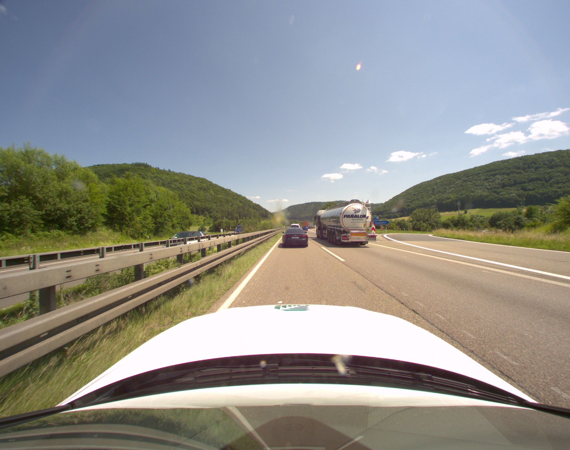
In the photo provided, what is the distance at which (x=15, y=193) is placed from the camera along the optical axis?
21142 millimetres

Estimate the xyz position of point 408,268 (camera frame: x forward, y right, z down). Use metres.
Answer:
(7.29, 4.09, 1.50)

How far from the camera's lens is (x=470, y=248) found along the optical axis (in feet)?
43.7

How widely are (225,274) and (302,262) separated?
368 cm

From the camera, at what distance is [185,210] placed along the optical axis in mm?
51456

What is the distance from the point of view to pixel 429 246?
14788mm

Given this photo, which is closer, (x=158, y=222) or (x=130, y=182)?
(x=130, y=182)

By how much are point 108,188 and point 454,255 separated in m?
41.5

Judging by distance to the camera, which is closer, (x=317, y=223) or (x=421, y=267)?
(x=421, y=267)

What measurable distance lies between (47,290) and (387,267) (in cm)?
788

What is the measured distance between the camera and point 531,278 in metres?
5.63

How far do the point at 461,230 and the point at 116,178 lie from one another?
51.1 metres

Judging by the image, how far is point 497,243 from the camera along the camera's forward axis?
16484mm

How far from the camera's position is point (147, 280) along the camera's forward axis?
3.52 meters

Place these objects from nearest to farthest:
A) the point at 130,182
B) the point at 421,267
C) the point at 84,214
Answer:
the point at 421,267 → the point at 84,214 → the point at 130,182

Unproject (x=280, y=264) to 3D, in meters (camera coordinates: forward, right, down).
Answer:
(8.49, -0.33, 1.59)

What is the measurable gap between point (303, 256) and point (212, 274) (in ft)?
17.9

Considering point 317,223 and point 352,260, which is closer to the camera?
point 352,260

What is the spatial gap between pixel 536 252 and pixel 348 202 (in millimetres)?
9977

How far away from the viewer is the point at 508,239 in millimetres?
15723

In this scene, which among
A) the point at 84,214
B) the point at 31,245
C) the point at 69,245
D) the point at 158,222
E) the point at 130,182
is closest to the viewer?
the point at 31,245

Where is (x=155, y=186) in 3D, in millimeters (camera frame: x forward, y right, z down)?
(46490, -29149, -8042)

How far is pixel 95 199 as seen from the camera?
28719 millimetres
